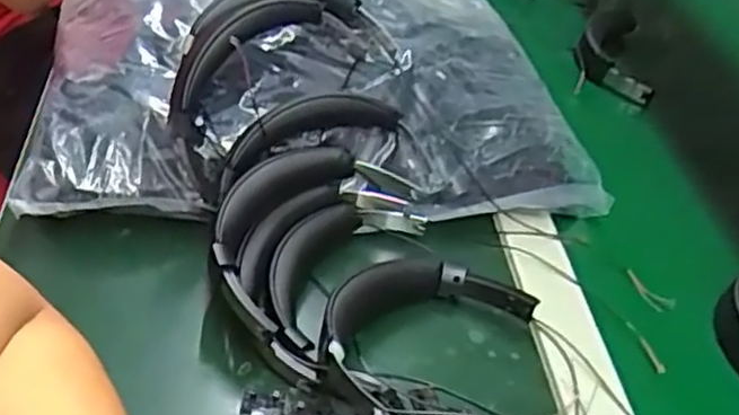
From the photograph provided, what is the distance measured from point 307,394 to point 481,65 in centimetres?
30.2

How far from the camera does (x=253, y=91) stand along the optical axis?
0.525 metres

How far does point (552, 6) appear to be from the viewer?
2.922 feet

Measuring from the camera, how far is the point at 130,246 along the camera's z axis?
20.12 inches

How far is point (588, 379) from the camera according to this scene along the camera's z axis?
46.8 cm

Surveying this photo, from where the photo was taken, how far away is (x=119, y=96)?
0.498 meters

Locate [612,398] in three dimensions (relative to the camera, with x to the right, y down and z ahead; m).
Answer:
(0.138, 0.111, 0.462)

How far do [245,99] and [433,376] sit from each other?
216mm

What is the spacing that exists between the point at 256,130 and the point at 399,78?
126 millimetres

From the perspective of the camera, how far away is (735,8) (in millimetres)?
1143

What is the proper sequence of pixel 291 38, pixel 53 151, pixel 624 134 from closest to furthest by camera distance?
pixel 53 151 → pixel 291 38 → pixel 624 134

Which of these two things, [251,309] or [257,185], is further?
[257,185]

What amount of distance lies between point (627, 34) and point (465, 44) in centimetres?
34.3

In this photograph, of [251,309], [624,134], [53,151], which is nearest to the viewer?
[251,309]

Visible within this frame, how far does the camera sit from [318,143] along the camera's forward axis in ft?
1.715

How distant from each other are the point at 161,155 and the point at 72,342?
197 mm

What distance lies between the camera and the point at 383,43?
1.820 ft

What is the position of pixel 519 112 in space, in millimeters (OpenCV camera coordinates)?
(107, -69, 594)

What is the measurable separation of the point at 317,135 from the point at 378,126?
4.1 centimetres

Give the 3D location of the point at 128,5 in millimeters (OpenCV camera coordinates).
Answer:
(-178, -150, 567)

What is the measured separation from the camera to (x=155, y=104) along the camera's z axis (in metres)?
0.495

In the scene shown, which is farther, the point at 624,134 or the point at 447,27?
the point at 624,134

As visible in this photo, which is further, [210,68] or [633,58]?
[633,58]
